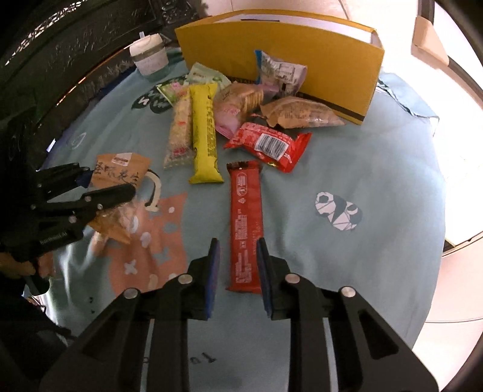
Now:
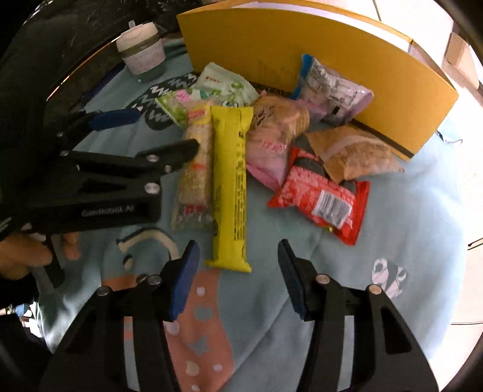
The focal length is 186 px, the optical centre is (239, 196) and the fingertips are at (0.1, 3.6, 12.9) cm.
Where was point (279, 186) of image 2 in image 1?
[233, 135]
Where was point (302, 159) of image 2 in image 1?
[252, 118]
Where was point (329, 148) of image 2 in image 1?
[272, 109]
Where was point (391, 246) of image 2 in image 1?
[338, 184]
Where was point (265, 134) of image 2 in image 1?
[226, 105]
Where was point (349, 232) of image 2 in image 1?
[287, 163]
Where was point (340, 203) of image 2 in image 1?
[277, 141]
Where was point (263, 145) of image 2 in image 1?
[224, 111]
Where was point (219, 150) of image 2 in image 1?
[195, 107]
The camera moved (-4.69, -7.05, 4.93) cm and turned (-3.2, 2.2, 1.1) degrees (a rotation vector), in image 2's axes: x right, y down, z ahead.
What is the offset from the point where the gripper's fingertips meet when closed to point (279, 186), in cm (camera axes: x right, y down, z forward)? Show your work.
Match in image 1: (233, 135)
Lens distortion: small
With the camera's turn undone = (233, 135) rotated by (3.2, -2.2, -1.1) degrees = (224, 123)
Disparity in y = 123 − 186 = -63 px
Pixels from centre = 123 − 196 = -73 px
Depth = (focal length × move down − pixels from centre × move ahead) / disparity = (186 × (-7.05) − (-73) × 4.93) / (-63) = (-1311.3 − (-359.89)) / (-63) = -951.41 / (-63) = 15.1 cm
Right of the camera = (x − centre x) × depth / focal length = (279 − 239) × 15.1 / 186 = 3.2 cm
Down from the camera = (y − centre y) × depth / focal length = (186 − 196) × 15.1 / 186 = -0.8 cm
Offset = (right, down, depth) − fingertips = (3.2, -0.8, 15.1) − (0.1, 3.6, 12.9) = (3.1, -4.4, 2.2) cm
Would closing now pinch that exact spot? no
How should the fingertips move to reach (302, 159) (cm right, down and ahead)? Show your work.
Match in image 1: (252, 118)
Lens distortion: small
With the camera's turn undone = (252, 118) rotated by (3.2, -2.2, -1.1) degrees = (243, 105)
Disparity in x = 243 − 302 = -59 px
Pixels from centre = 243 − 239 = 4 px
Depth = (focal length × move right − pixels from centre × move ahead) / disparity = (186 × (-4.69) − 4 × 4.93) / (-59) = (-872.34 − 19.72) / (-59) = -892.06 / (-59) = 15.1 cm
Right of the camera ≈ 5.4 cm
Down from the camera ≈ -3.2 cm
Offset = (right, down, depth) − fingertips = (5.4, -3.2, 15.1) − (0.1, 3.6, 12.9) = (5.3, -6.8, 2.2) cm
Would closing now pinch that exact spot? no
